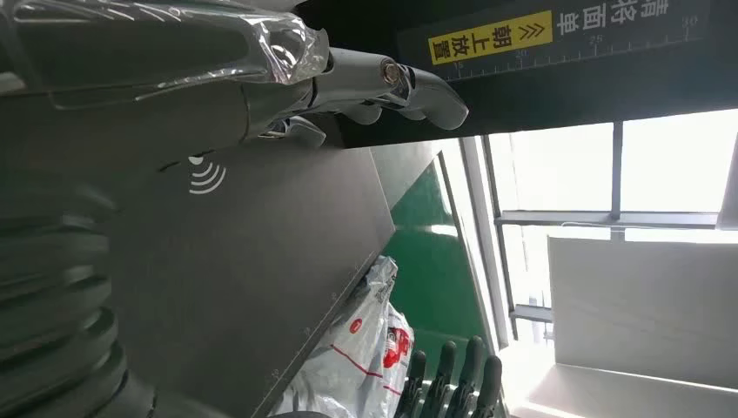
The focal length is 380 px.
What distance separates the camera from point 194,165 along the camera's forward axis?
0.26 metres

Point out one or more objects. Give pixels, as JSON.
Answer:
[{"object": "package", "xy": [365, 357]}, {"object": "plate", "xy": [261, 262]}]
